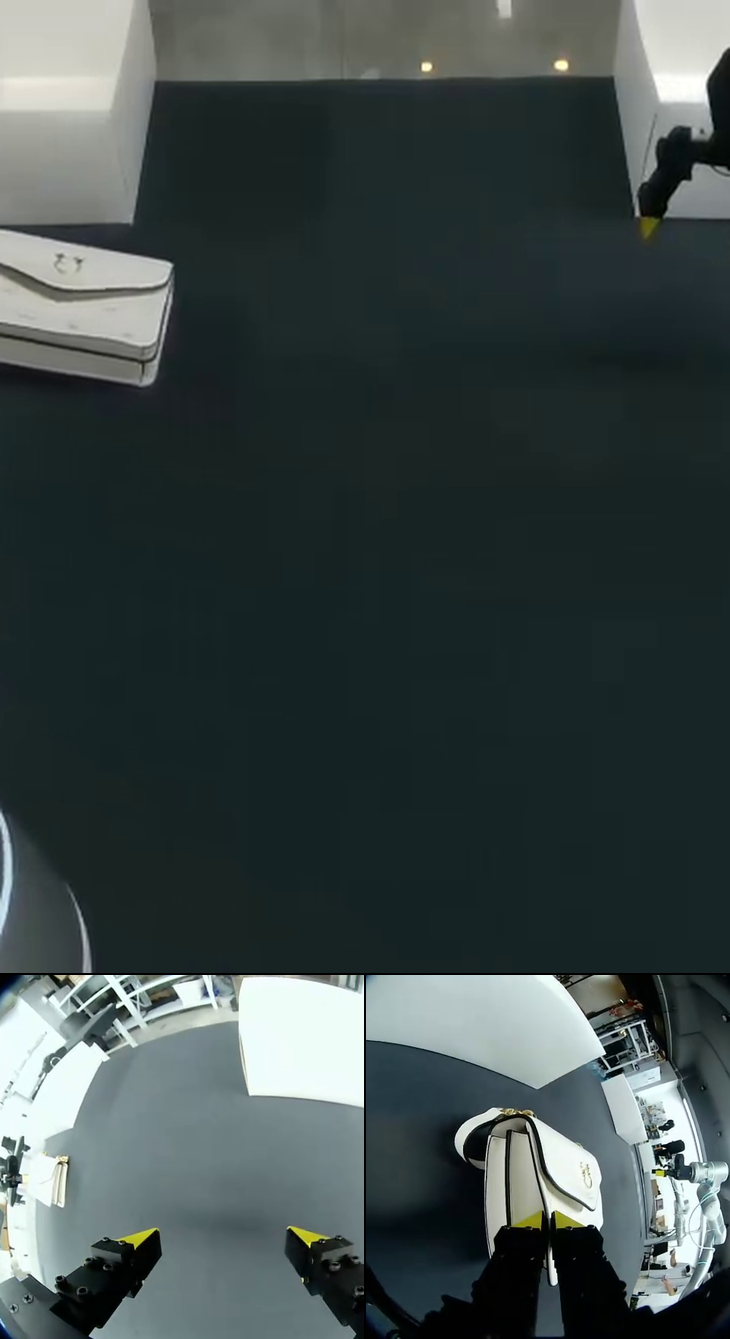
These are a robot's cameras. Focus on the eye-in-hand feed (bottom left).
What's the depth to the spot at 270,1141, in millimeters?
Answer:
239mm
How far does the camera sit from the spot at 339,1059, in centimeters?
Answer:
13.1cm
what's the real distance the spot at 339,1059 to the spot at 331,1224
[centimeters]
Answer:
23.6cm
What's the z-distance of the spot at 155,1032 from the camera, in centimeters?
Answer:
192.3cm
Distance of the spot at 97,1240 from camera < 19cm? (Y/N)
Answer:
N
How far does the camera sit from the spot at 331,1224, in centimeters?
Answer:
16.2cm
